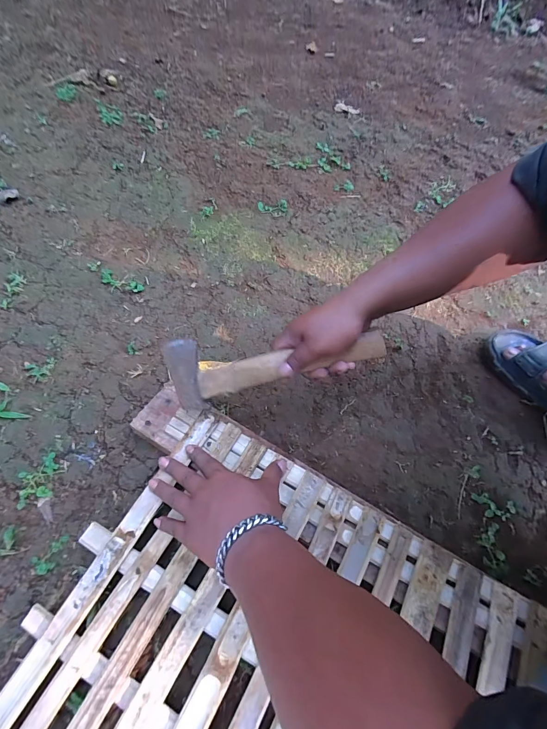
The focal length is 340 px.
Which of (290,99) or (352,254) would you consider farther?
(290,99)

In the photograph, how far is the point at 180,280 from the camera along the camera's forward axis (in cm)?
66.2

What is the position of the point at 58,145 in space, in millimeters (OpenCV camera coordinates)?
(-558, -568, 872)

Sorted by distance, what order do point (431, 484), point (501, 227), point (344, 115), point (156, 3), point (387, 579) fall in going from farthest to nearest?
1. point (156, 3)
2. point (344, 115)
3. point (431, 484)
4. point (387, 579)
5. point (501, 227)

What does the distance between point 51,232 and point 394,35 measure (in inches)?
60.87

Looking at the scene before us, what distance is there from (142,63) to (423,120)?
0.974 meters

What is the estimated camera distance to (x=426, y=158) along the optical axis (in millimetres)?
920

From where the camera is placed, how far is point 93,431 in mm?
493

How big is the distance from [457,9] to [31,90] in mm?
1789

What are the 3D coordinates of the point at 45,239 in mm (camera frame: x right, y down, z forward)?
(-470, -257, 693)

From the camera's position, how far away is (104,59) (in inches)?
46.12

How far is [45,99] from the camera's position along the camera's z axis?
3.223 feet

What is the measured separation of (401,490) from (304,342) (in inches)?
11.19

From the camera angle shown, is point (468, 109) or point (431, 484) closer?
point (431, 484)

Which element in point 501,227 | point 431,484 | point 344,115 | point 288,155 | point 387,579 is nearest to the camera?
point 501,227

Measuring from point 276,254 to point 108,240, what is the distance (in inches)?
13.92

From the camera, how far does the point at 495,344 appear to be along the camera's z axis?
605 millimetres

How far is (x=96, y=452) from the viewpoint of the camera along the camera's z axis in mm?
483

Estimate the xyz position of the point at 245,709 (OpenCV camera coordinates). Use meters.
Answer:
(-0.027, 0.344, 0.335)

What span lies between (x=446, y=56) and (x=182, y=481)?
1.782 metres

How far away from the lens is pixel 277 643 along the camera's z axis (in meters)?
0.199

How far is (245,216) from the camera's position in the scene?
2.442 feet
